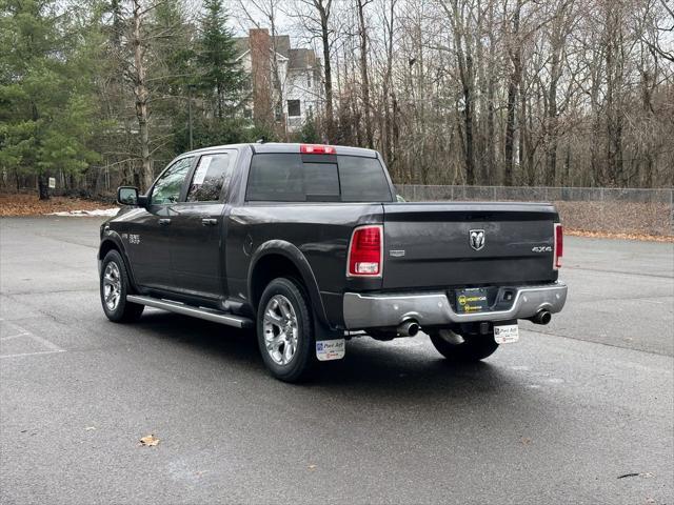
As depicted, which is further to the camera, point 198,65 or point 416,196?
point 198,65

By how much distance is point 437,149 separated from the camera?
4450 cm

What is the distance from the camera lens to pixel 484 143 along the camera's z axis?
138 feet

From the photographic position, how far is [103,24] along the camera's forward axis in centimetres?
3997

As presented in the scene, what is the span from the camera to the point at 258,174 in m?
7.18

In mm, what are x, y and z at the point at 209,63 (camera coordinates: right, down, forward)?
(-8597, -12701, 50469)

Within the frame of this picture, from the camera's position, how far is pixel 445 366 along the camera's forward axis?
705cm

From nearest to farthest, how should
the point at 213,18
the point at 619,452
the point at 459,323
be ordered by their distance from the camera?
the point at 619,452
the point at 459,323
the point at 213,18

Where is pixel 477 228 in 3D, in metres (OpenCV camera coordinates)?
(1.09, -0.18, 5.83)

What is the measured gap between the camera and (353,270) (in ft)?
17.9

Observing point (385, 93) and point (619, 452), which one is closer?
point (619, 452)

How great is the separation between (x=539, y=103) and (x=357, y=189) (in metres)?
32.7

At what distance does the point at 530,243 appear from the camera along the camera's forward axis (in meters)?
6.13

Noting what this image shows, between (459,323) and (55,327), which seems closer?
(459,323)

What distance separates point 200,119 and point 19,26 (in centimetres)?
1446

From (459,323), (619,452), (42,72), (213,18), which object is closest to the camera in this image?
(619,452)

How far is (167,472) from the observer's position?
14.2 feet

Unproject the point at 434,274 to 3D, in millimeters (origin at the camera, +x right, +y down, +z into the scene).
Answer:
(733, 162, 5652)

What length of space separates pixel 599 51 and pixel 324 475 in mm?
31933

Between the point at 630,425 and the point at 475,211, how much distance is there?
1892 millimetres

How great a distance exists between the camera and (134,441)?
15.9 feet

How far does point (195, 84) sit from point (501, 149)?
20810mm

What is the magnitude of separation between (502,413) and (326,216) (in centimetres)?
197
